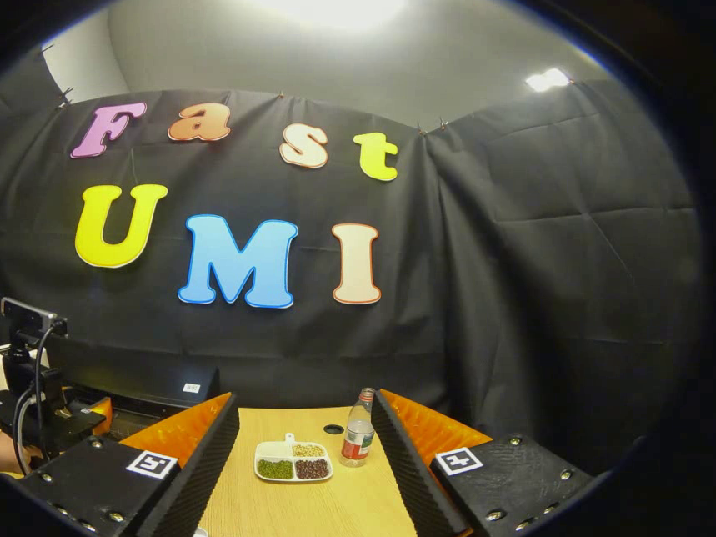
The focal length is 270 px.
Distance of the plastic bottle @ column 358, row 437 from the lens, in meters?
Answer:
Approximately 0.419m
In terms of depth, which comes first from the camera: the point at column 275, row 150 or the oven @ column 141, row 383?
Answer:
The oven @ column 141, row 383
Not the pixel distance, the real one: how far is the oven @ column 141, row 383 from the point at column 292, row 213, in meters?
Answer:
Approximately 0.675m
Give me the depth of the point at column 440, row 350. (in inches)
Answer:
Approximately 37.4in
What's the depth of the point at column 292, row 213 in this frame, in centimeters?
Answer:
Approximately 80.6cm
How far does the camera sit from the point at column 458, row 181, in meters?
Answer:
Approximately 1.014m
